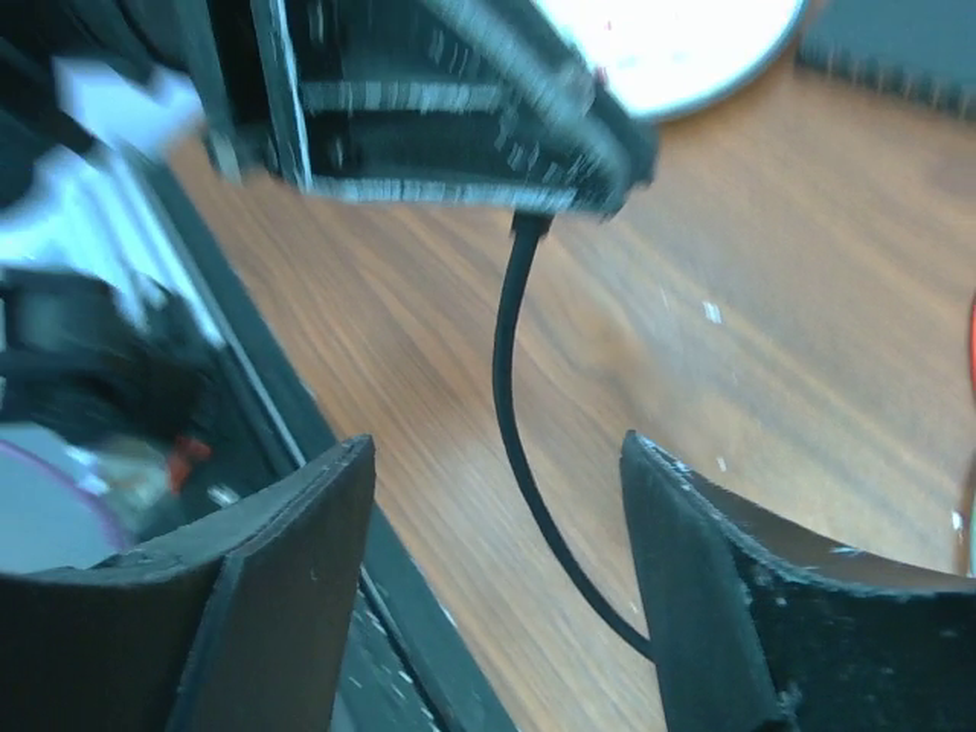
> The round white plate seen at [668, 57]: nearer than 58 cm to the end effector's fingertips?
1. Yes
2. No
1
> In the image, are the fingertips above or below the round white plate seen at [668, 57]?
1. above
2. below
2
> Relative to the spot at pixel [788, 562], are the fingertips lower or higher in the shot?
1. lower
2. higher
2
